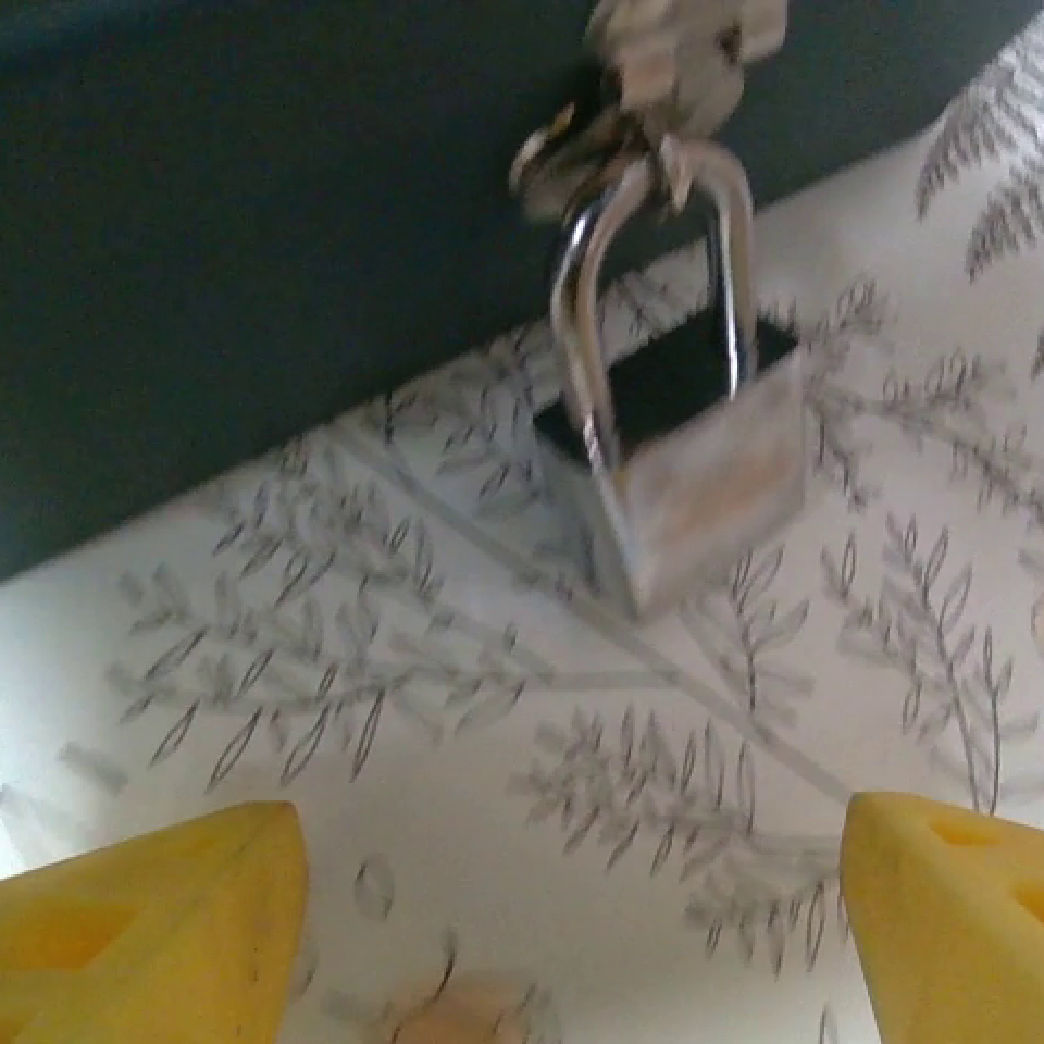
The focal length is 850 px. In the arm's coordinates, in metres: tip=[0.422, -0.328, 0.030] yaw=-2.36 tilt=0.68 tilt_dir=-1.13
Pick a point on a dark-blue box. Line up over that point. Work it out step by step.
Dark-blue box: at (181, 262)
Spot straight below the gripper: (550, 818)
Offset right in the image: about -0.038 m
Offset up in the image: about 0.048 m
Image right, in the arm's axes = (cos(yaw), sin(yaw)) = (cos(-2.36), sin(-2.36)) = (-0.710, -0.704)
Image up, in the arm's axes = (-sin(yaw), cos(yaw)) = (0.704, -0.710)
Move = offset right * image right + offset up * image up = -0.038 * (-0.710, -0.704) + 0.048 * (0.704, -0.710) = (0.061, -0.007) m
Target = tip + move = (0.422, -0.328) + (0.061, -0.007) = (0.483, -0.335) m
Distance to move = sqrt(0.061^2 + (-0.007)^2) = 0.061 m
Lined up to begin with (within 0.02 m)? 0.061 >= 0.02, so no
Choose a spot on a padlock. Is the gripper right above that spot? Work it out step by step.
Padlock: at (699, 488)
Spot straight below the gripper: (550, 818)
Offset right in the image: about 0.014 m
Offset up in the image: about 0.038 m
Image right, in the arm's axes = (cos(yaw), sin(yaw)) = (cos(-2.36), sin(-2.36)) = (-0.710, -0.704)
Image up, in the arm's axes = (-sin(yaw), cos(yaw)) = (0.704, -0.710)
Move = offset right * image right + offset up * image up = 0.014 * (-0.710, -0.704) + 0.038 * (0.704, -0.710) = (0.017, -0.037) m
Target = tip + move = (0.422, -0.328) + (0.017, -0.037) = (0.439, -0.365) m
Distance to move = sqrt(0.017^2 + (-0.037)^2) = 0.041 m
Lined up (within 0.02 m)? 0.041 >= 0.02, so no
